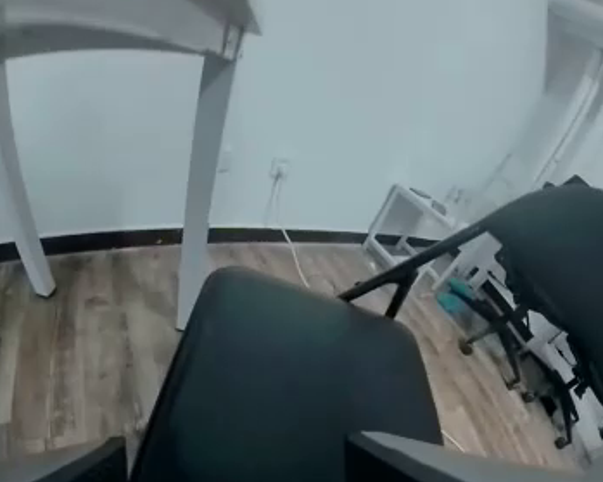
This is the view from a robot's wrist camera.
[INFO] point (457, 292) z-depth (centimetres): 151.7
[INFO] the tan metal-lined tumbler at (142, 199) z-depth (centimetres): no tan metal-lined tumbler in view
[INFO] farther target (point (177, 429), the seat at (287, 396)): seat at (287, 396)
